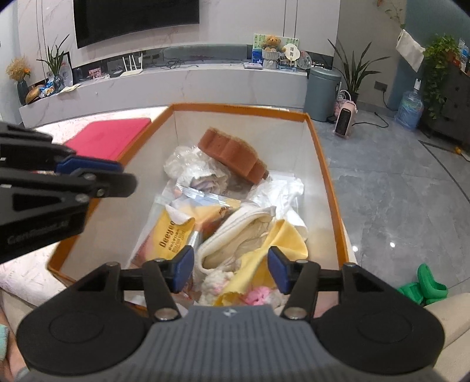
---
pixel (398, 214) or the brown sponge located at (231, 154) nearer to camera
The brown sponge located at (231, 154)
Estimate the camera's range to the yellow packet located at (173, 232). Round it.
8 inches
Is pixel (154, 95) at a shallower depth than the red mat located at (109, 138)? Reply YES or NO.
NO
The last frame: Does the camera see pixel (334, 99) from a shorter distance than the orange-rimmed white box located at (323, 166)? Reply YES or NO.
NO
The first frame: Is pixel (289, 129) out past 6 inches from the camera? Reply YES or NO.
YES
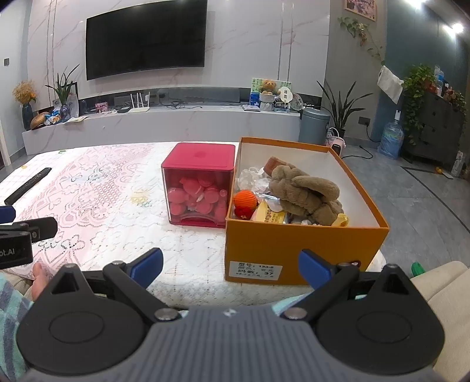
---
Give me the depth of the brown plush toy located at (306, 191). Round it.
11 inches
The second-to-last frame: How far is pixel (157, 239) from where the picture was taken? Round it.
8 inches
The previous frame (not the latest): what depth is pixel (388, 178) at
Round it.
40 inches
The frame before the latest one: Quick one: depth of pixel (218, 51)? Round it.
61 inches
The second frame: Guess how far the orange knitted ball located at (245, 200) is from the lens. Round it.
15 inches
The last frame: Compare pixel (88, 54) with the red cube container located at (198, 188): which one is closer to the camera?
The red cube container located at (198, 188)
